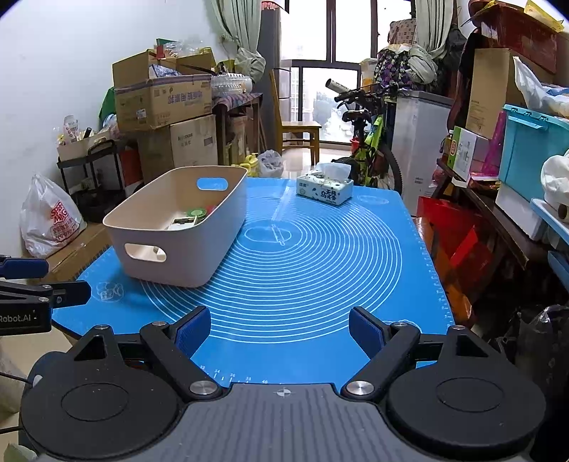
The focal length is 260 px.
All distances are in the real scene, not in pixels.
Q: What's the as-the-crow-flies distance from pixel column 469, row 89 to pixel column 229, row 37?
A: The segment joining pixel column 469, row 89 and pixel column 229, row 37 has a length of 179.7 cm.
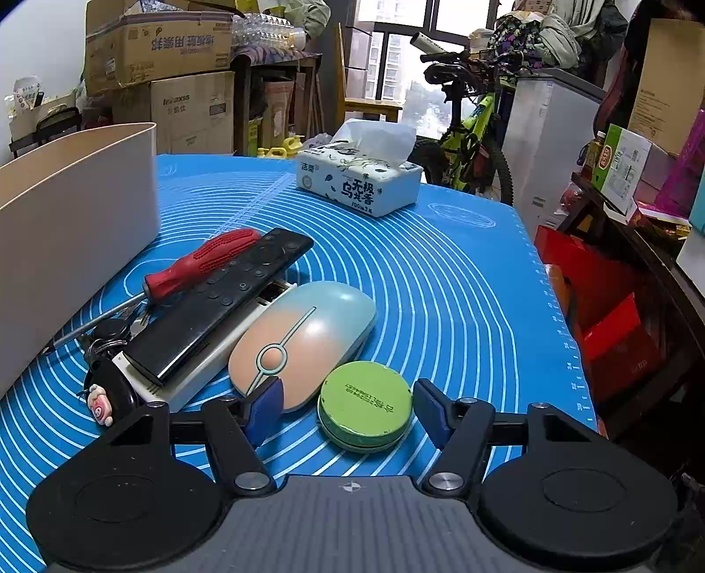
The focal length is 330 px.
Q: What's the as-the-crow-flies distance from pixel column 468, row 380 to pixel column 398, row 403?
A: The segment joining pixel column 468, row 380 and pixel column 398, row 403 has a length of 6.3 cm.
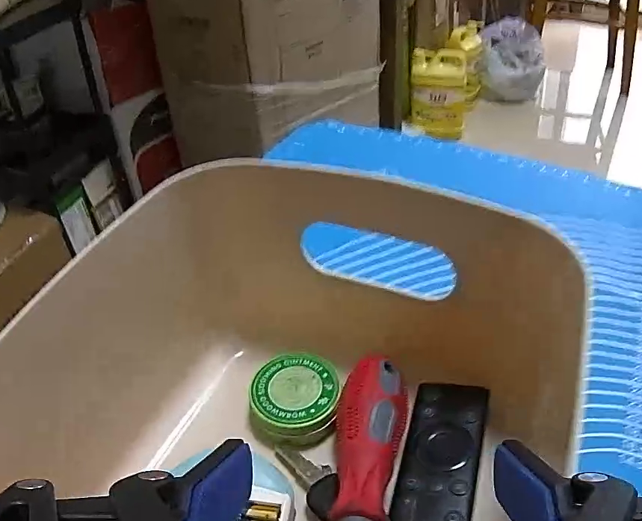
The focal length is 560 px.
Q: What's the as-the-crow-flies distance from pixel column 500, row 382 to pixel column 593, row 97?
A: The segment joining pixel column 500, row 382 and pixel column 593, row 97 has a length of 173.5 cm.
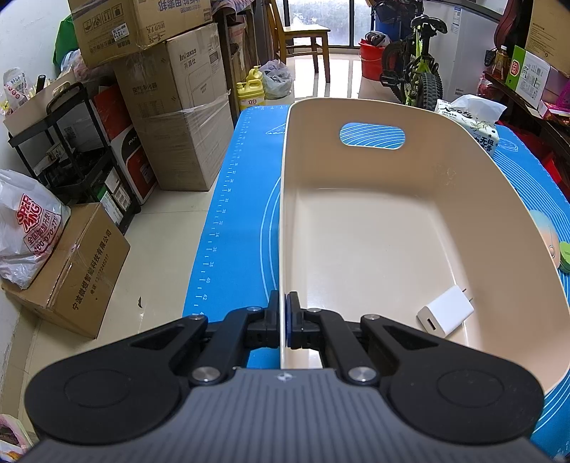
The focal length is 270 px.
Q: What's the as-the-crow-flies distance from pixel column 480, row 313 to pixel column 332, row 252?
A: The segment joining pixel column 480, row 313 and pixel column 332, row 252 has a length of 16.2 cm.
